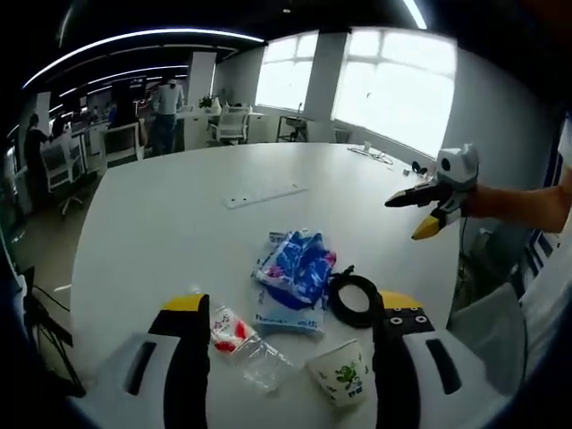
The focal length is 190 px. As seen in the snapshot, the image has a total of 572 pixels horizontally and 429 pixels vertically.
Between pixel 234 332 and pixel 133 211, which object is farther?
pixel 133 211

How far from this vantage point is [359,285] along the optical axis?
32.3cm

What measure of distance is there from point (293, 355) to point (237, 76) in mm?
6117

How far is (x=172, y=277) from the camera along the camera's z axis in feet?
0.871

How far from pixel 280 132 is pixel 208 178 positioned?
9.803 feet

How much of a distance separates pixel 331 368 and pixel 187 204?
487mm

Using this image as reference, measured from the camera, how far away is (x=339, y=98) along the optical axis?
8.326ft

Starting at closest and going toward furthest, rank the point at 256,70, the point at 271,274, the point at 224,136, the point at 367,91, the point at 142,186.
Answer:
the point at 271,274 → the point at 142,186 → the point at 367,91 → the point at 224,136 → the point at 256,70

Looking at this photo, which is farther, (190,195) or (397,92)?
(397,92)

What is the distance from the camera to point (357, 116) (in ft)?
7.982

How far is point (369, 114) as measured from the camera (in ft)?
7.498

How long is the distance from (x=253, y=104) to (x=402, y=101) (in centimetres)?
355.5

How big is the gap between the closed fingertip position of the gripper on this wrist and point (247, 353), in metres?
0.122

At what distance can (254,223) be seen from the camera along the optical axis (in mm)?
438

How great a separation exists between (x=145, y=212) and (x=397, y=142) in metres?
2.635

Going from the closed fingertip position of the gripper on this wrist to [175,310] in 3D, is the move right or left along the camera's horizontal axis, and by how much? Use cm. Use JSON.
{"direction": "left", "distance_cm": 5.9}

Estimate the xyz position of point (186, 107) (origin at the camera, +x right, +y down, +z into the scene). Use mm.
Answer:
(-2336, -2344, 3237)

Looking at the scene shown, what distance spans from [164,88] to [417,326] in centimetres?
282.7

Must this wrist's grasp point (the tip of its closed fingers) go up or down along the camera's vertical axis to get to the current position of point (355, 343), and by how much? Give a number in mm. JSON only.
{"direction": "down", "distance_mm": 106}

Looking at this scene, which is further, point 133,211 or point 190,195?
point 190,195

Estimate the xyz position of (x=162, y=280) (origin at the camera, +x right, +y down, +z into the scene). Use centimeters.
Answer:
(-22.3, 11.6, 25.4)

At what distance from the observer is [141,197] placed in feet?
1.443

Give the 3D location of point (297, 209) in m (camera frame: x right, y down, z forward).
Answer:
(0.017, -0.009, 0.525)

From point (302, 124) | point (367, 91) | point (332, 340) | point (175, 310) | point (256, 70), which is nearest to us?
point (175, 310)

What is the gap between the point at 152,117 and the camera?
5.689 ft

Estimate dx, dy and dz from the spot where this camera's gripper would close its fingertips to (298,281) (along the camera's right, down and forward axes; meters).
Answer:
(0.015, 0.060, 0.161)

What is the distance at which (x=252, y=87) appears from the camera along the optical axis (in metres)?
3.963
